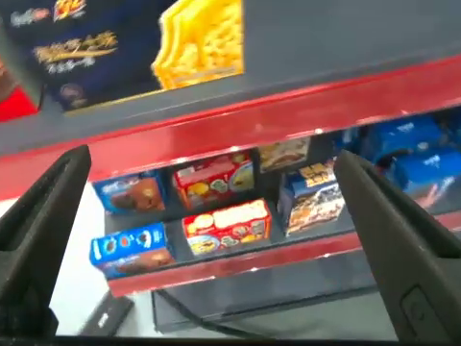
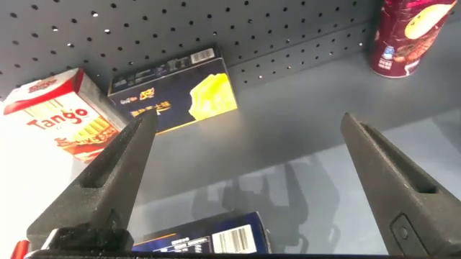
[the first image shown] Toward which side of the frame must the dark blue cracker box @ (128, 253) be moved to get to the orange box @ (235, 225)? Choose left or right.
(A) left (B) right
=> B
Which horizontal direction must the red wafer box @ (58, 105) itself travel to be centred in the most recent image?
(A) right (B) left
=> A
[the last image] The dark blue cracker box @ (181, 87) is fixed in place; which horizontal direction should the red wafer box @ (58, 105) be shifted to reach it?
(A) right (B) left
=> A
